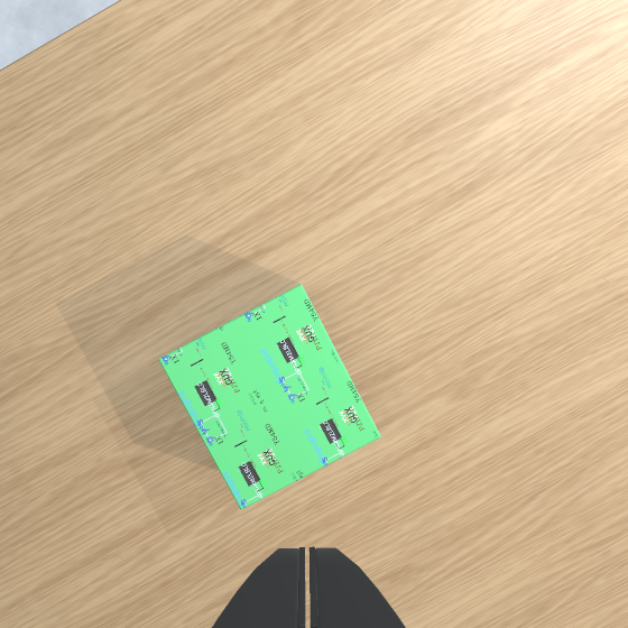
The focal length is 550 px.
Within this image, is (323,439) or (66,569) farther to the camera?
(66,569)

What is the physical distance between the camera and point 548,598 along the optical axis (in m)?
0.390

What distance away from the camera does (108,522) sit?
0.379 meters

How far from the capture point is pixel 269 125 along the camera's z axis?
36.5 cm

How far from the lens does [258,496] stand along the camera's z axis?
1.079ft

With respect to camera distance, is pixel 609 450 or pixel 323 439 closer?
pixel 323 439

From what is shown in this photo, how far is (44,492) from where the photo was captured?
37.7 cm

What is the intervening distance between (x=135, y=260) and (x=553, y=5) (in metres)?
0.329

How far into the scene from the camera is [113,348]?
1.220 feet

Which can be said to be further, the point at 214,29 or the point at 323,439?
the point at 214,29

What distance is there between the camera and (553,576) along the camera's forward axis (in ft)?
1.275

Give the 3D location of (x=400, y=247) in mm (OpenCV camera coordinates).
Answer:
(59, -46, 372)

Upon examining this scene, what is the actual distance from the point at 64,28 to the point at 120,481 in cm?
93.1

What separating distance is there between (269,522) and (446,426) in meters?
0.141

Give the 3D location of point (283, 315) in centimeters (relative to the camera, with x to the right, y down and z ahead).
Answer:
(-1.8, 0.1, 32.3)

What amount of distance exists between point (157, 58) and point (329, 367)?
23.3 cm

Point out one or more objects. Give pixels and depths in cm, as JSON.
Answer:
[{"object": "box", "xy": [270, 397], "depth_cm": 32.5}]

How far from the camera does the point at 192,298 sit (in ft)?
1.217
